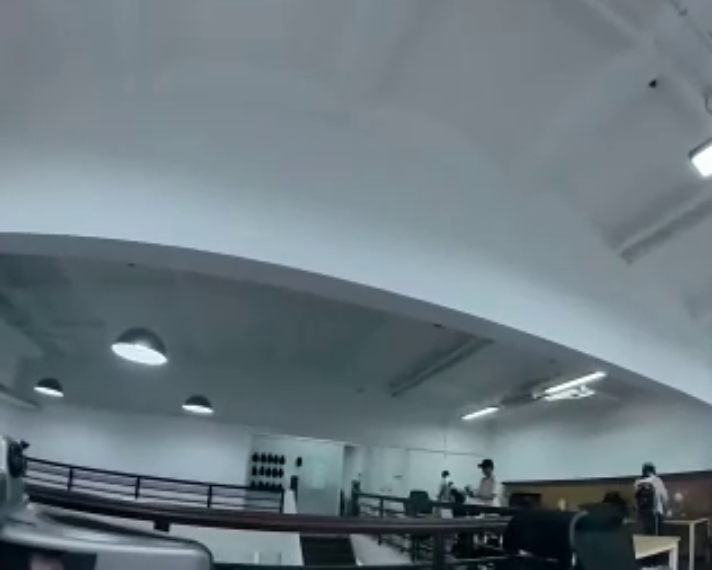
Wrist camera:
- Tell me the distance from the viewpoint to point <487, 181>. Roughly is fine.
- 265 centimeters.
- Tell me the distance from the viewpoint to point <327, 266>. Roughly is fine.
- 183 centimeters.
- Tell me the distance from the viewpoint to point <512, 165>. Roughly is fine.
- 270 centimeters.
- Tell me the distance from the viewpoint to point <654, 404>. Roughly is fine.
- 351 centimeters.
- Tell me the distance from the viewpoint to point <399, 217>. Roughly is fine.
- 218 centimeters.
- Tell me the distance from the viewpoint to point <683, 294>. Roughly is fine.
- 290 centimeters.
- Depth to point <510, 235>, please. Roughly is fine.
- 243 centimeters.
